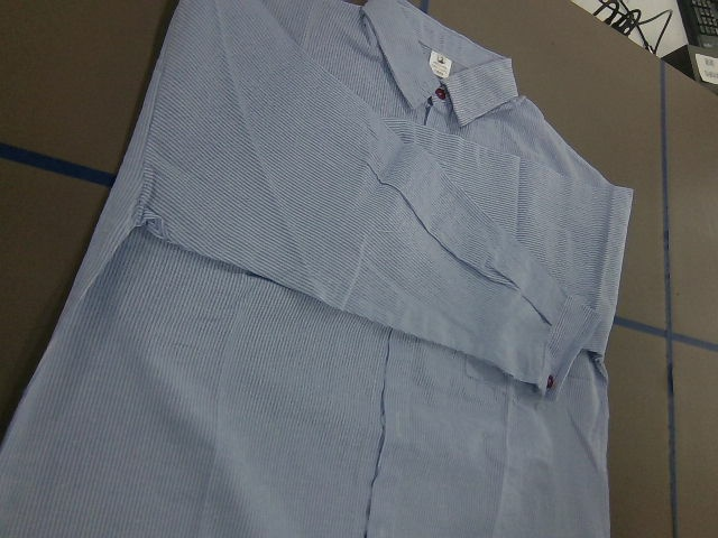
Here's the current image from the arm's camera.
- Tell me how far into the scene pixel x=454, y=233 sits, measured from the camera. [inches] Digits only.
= 19.7
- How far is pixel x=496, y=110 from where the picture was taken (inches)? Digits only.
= 22.1
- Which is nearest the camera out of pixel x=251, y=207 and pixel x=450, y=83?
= pixel x=251, y=207
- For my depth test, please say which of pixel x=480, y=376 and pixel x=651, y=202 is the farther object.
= pixel x=651, y=202
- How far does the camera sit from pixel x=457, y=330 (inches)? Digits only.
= 18.8
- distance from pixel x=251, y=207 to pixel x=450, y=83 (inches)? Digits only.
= 10.2
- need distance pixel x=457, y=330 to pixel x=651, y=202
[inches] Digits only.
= 14.7
